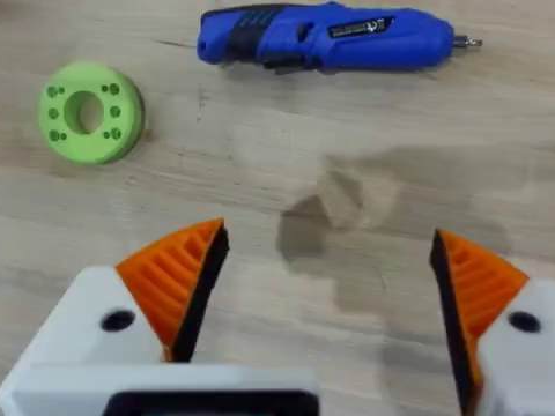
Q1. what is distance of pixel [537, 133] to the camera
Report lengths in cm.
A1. 33.5 centimeters

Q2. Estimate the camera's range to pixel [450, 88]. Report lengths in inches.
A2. 13.6 inches

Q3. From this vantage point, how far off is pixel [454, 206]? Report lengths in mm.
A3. 351 millimeters

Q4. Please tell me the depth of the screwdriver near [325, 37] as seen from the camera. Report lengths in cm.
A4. 32.1 centimeters

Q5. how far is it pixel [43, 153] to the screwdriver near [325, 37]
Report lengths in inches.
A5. 11.2 inches

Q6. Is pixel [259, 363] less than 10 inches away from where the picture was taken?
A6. no

